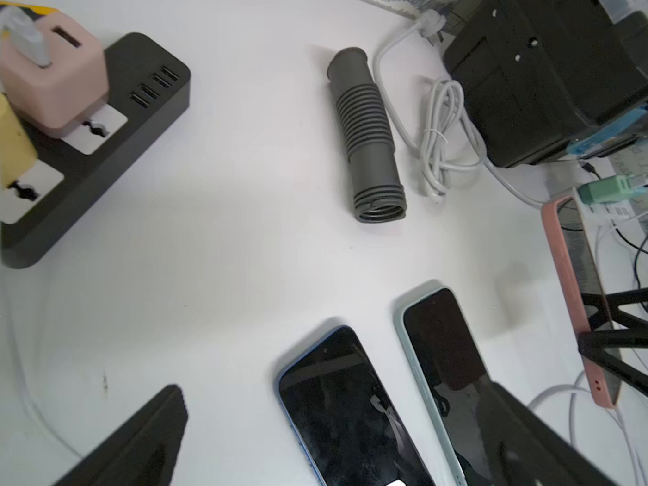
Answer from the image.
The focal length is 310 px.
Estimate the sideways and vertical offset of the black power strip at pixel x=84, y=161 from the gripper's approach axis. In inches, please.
You'd move 5.5 inches left and 1.5 inches up.
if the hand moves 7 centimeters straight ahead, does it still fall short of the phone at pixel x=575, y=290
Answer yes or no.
yes
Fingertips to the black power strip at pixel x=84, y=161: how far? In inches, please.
I'd put it at 7.1 inches.
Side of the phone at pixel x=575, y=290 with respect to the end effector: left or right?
Pretty sure it's right.
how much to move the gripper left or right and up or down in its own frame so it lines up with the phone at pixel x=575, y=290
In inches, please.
It's 7.7 inches right and 2.7 inches down.
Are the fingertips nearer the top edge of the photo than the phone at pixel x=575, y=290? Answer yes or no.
No.
